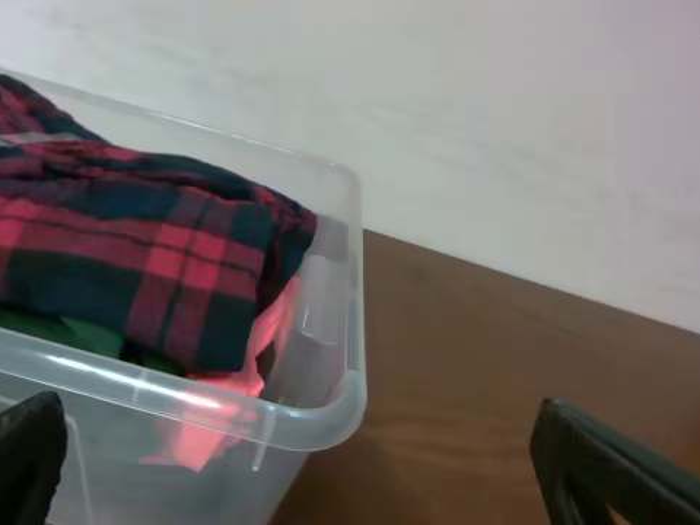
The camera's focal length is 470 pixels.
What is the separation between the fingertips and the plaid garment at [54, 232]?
14.8 centimeters
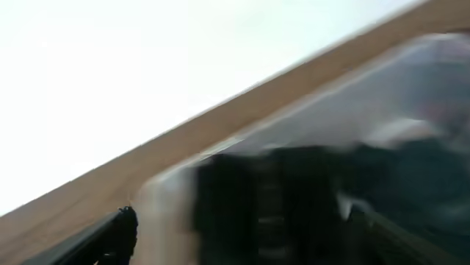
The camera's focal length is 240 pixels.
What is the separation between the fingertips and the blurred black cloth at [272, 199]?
17.6 centimeters
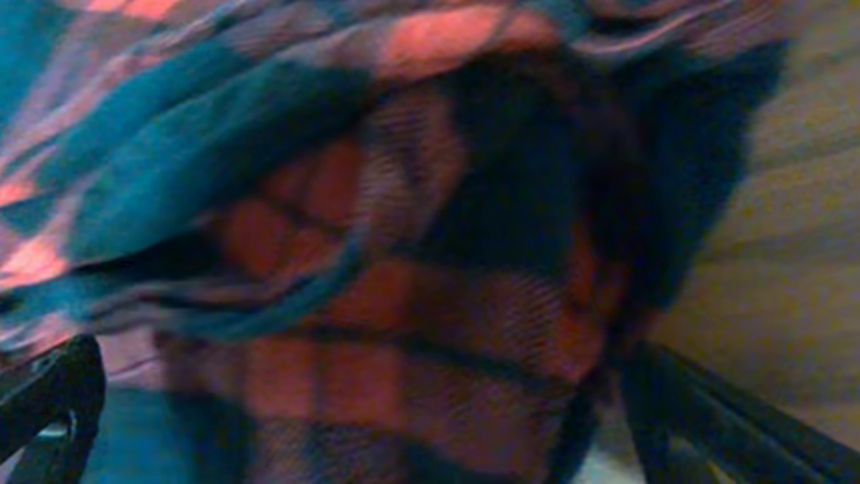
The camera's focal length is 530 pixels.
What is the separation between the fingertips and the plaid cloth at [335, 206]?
3.4 centimeters
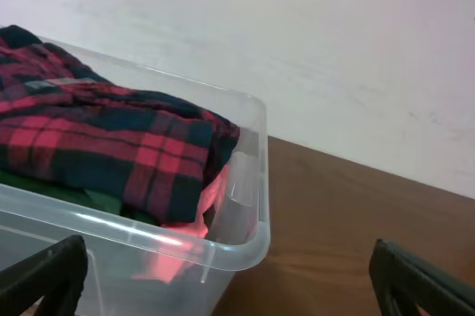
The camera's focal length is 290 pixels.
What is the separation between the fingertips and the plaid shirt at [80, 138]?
14.8 centimeters
